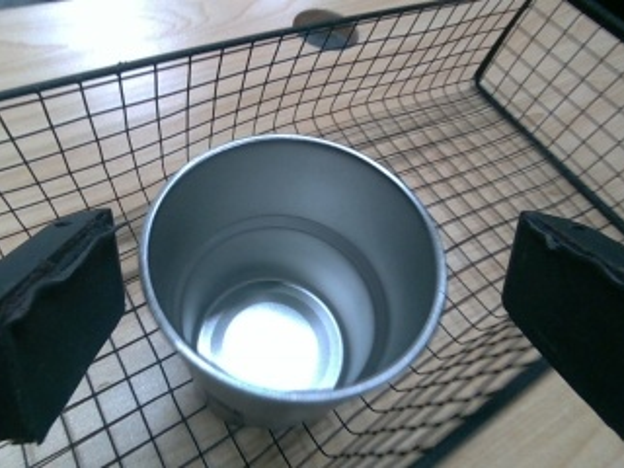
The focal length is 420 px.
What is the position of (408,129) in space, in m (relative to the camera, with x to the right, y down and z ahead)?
(0.060, -0.065, 0.269)

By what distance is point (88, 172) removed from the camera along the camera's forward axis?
8.10 inches

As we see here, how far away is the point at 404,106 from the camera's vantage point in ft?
0.921

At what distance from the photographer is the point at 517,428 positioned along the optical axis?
18.5 cm

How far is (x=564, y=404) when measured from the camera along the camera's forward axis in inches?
7.69

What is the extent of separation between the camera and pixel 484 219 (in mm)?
243

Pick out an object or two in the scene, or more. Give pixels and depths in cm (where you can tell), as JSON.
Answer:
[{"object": "metal cup", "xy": [293, 283], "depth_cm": 17.9}, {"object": "wire basket", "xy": [558, 147]}]

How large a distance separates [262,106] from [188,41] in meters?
0.074

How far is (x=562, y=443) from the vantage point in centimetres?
18.6

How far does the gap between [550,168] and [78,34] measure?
1.026 feet

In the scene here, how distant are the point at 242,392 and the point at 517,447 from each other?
0.148 metres

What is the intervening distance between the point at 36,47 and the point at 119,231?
146mm

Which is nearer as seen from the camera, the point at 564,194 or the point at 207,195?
the point at 207,195

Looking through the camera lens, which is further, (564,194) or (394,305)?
(564,194)

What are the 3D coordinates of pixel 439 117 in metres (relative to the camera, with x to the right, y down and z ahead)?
(0.083, -0.076, 0.282)

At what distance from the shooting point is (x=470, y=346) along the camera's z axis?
0.649 ft

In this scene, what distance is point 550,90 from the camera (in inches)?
12.71

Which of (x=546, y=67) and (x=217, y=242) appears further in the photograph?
(x=546, y=67)
